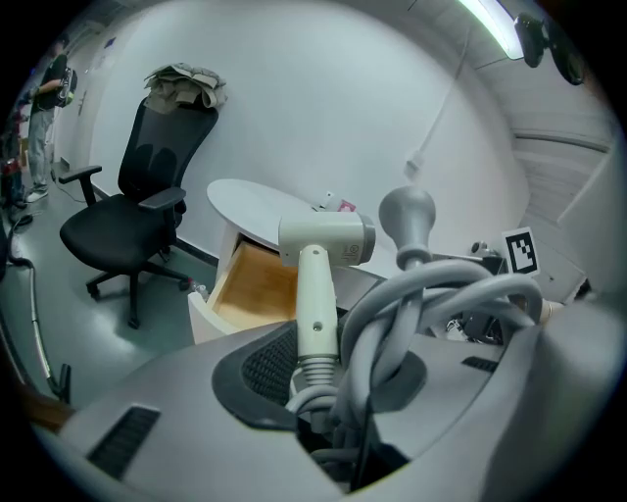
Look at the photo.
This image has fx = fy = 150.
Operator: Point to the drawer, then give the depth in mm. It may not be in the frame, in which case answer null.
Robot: 257,283, 459 mm
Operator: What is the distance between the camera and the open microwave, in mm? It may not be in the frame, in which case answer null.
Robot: null
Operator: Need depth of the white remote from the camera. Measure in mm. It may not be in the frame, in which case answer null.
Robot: null
